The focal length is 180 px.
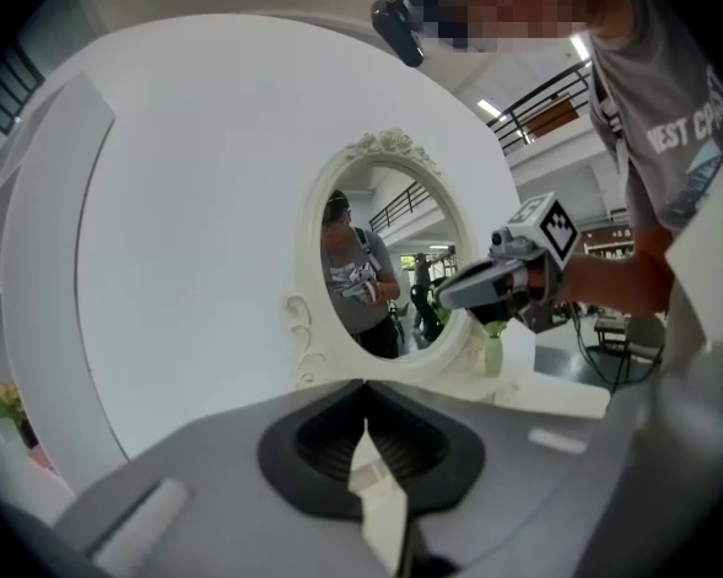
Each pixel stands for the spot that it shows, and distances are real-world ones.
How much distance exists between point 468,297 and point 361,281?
0.30 m

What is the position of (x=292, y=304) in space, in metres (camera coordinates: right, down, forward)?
(-0.142, 0.033, 0.369)

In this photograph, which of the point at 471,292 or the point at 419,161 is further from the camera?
the point at 419,161

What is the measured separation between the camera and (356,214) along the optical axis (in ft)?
1.51

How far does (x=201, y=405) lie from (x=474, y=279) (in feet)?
1.97

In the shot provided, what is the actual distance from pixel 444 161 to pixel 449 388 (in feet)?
2.48

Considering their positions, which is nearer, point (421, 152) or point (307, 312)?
point (307, 312)

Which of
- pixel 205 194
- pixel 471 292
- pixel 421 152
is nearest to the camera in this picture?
pixel 471 292

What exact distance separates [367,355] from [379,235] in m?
0.31

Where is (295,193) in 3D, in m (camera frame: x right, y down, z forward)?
(-0.149, -0.217, 0.377)

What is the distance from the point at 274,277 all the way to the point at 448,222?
1.820 ft

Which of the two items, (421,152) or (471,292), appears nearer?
(471,292)

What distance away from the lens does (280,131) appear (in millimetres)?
366

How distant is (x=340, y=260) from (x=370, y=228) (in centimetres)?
12.3

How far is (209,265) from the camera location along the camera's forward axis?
328mm

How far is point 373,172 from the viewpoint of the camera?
46.6 cm

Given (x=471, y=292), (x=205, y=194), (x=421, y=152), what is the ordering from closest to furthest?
(x=471, y=292) < (x=205, y=194) < (x=421, y=152)

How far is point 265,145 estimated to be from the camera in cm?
35.7

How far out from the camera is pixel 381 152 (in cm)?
44.1

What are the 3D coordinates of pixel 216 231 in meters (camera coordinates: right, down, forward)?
(-0.314, -0.125, 0.331)

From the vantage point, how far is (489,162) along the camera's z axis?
710mm

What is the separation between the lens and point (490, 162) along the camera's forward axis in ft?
2.35

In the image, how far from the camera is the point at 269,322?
362 mm
